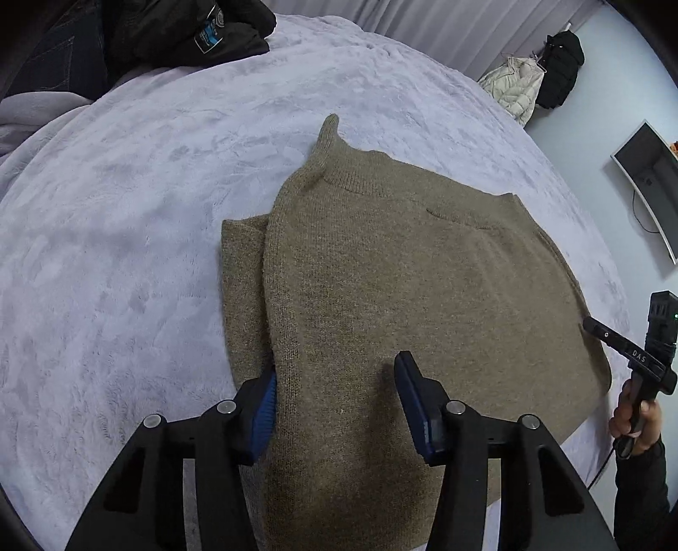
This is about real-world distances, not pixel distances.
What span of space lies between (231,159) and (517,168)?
1.690 feet

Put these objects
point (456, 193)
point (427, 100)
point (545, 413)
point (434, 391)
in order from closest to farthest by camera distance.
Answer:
point (434, 391)
point (545, 413)
point (456, 193)
point (427, 100)

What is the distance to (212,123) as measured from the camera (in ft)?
0.656

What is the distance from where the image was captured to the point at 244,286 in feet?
0.420

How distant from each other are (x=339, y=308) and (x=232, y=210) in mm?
100

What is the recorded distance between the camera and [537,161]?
558 millimetres

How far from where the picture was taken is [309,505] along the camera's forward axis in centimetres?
8.7

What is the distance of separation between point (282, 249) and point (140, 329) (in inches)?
3.61

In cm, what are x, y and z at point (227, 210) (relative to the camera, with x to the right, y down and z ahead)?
(-7.7, -5.4, 16.1)

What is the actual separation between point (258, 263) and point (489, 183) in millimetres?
356

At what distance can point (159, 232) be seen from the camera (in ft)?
0.444

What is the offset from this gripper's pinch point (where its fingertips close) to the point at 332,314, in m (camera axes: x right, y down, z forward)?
(-0.004, -0.022, 0.004)

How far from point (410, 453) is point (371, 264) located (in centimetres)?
11.0

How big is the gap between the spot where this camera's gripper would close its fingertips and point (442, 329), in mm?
67

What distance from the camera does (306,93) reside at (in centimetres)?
26.5

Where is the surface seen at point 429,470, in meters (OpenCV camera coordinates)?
(0.046, 0.093, 0.107)

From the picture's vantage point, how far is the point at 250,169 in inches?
7.26

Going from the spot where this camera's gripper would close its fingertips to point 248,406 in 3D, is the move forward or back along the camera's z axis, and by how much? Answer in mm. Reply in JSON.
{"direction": "back", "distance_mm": 53}

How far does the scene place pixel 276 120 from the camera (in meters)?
0.224

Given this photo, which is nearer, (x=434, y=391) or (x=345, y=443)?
(x=434, y=391)

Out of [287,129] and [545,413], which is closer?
[545,413]

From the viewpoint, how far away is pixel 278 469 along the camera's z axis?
9.2 cm

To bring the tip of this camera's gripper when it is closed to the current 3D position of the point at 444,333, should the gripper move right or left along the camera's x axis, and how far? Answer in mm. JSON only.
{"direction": "right", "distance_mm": 64}

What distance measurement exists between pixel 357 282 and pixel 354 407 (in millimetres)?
68

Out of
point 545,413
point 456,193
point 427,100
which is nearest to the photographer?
point 545,413

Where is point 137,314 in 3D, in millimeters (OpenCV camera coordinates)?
(-111, 13, 111)

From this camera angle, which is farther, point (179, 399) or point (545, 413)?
point (545, 413)
